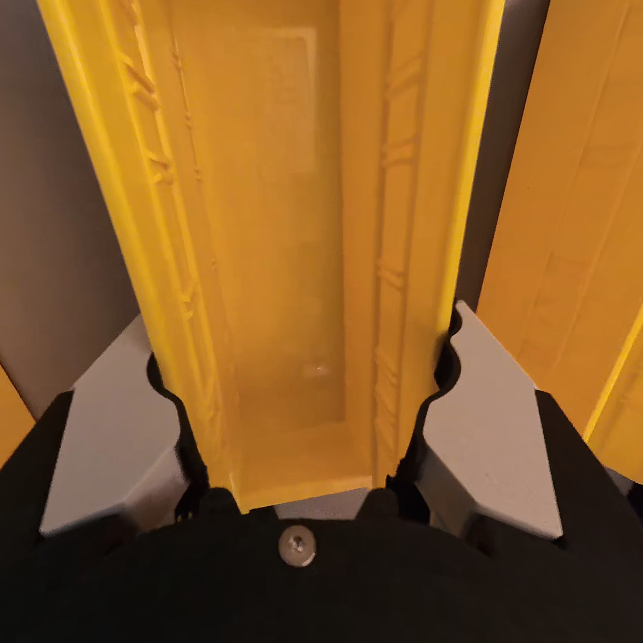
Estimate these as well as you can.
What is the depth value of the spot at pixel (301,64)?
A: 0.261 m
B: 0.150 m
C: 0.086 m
B

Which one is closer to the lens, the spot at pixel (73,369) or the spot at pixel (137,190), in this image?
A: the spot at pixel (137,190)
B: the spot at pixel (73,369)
A

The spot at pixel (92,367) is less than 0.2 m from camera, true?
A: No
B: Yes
B

